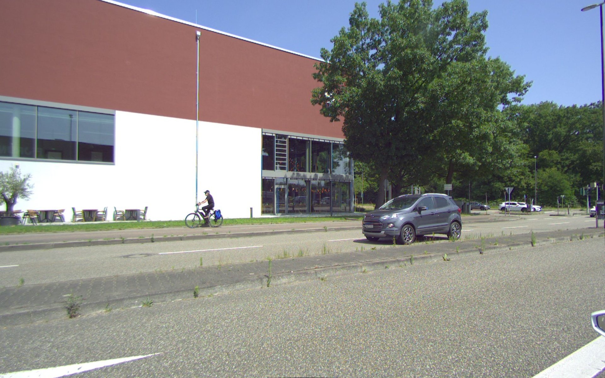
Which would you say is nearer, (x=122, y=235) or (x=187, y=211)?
(x=122, y=235)

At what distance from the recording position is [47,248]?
9717 millimetres

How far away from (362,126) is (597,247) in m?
18.0

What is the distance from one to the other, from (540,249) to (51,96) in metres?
25.7

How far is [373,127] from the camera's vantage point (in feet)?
70.8

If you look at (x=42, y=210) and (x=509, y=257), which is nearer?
(x=509, y=257)

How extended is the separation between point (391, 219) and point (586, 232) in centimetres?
754

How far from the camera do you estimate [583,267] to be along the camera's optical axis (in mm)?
6352

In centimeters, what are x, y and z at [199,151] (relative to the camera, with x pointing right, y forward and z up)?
(-813, 2396, 291)

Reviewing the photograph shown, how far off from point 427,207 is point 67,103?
72.6 ft

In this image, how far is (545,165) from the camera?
7224 centimetres

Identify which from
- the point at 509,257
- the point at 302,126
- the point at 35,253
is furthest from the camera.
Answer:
the point at 302,126

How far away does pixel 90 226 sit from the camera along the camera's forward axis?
13493 millimetres

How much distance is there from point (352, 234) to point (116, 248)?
837 cm

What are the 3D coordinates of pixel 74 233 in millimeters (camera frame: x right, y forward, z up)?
(-8714, 11733, -1540)

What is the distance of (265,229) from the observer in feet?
47.3

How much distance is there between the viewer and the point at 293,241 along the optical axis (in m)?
10.5

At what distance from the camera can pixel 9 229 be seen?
12209 millimetres

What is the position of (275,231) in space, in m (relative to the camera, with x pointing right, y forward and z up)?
(-1.39, 14.55, -1.81)

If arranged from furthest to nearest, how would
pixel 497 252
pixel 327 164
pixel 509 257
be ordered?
pixel 327 164 → pixel 497 252 → pixel 509 257

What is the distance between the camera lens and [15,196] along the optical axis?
18.5 meters

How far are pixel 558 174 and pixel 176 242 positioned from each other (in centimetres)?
7600

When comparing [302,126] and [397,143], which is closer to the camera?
[397,143]
